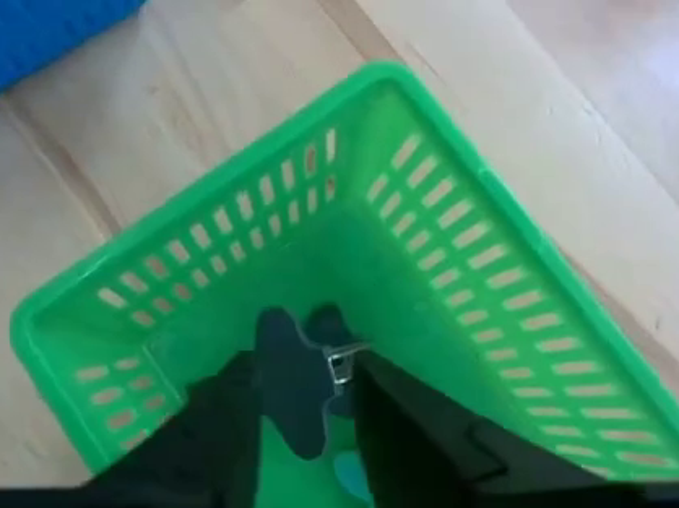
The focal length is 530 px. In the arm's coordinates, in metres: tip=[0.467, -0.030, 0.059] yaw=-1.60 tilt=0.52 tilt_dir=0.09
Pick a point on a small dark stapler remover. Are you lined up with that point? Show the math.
Small dark stapler remover: at (285, 377)
Spot straight below the gripper: (316, 379)
Gap right in the picture ≈ -0.007 m
Gap up in the picture ≈ 0.001 m
Picture right, in the arm's axes = (cos(yaw), sin(yaw)) = (cos(-1.60), sin(-1.60)) = (-0.029, -1.000)
Picture up, in the arm's axes = (-sin(yaw), cos(yaw)) = (1.000, -0.029)
Move = gap right · picture right + gap up · picture up = -0.007 · (-0.029, -1.000) + 0.001 · (1.000, -0.029) = (0.001, 0.007) m
Goal = tip + move = (0.467, -0.030) + (0.001, 0.007) = (0.468, -0.023) m
Distance to move = √(0.001² + 0.007²) = 0.007 m
Lined up (within 0.02 m)? 0.007 < 0.02, so yes
